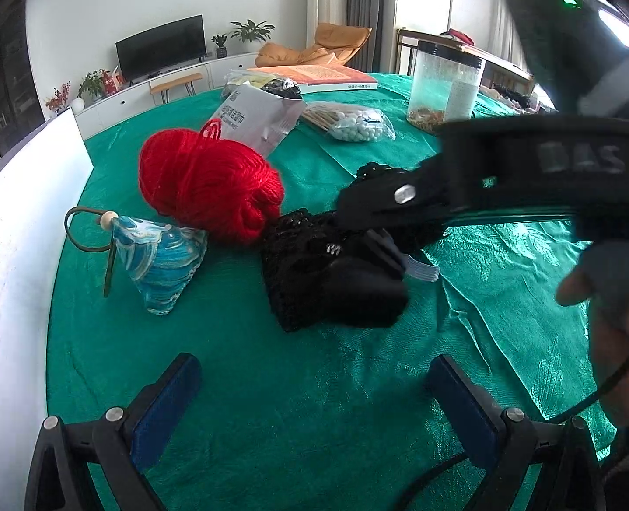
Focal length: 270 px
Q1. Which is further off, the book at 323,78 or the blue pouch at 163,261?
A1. the book

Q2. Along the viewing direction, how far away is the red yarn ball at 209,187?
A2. roughly 12.4 cm

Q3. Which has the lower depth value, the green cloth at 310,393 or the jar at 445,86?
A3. the green cloth

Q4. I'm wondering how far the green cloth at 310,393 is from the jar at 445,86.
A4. roughly 32.4 cm

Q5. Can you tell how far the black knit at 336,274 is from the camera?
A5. roughly 10.5 cm

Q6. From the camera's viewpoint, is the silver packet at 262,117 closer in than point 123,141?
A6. yes

